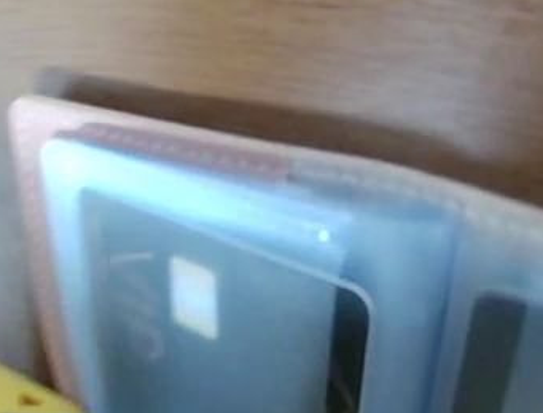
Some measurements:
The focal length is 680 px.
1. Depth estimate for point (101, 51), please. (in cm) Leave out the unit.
10.9
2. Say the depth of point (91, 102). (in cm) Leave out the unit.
11.5
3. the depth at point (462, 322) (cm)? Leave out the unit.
7.4
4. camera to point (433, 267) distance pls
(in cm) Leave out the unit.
7.3
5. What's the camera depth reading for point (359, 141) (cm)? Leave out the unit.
8.9
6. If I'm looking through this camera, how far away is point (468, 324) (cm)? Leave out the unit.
7.4
